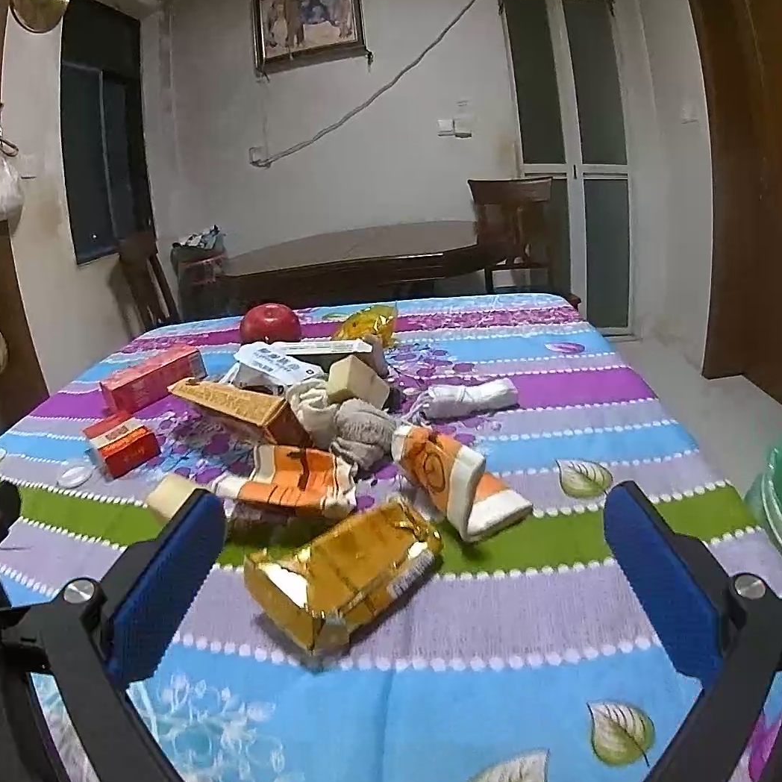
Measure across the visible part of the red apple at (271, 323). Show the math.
True span ≈ 7.9 cm
Opposite edges: (239, 323), (301, 323)
Span in the image = 301 - 239 = 62 px
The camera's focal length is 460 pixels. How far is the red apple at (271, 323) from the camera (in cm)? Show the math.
Distance = focal length * true span / span in the image = 460 * 7.9 / 62 = 58.6 cm
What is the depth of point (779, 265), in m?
1.452
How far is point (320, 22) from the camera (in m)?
1.861
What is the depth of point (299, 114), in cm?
208.5
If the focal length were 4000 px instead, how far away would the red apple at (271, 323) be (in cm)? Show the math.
Distance = focal length * true span / span in the image = 4000 * 7.9 / 62 = 509.7 cm
